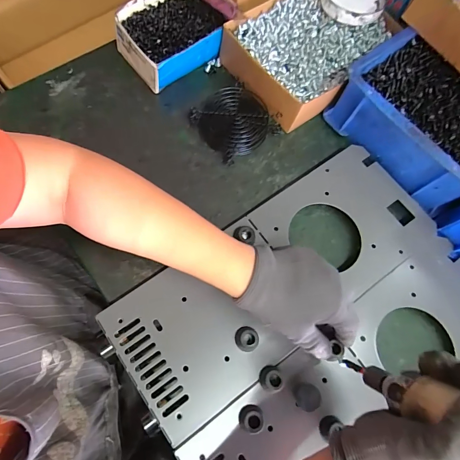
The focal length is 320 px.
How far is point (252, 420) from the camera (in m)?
0.303
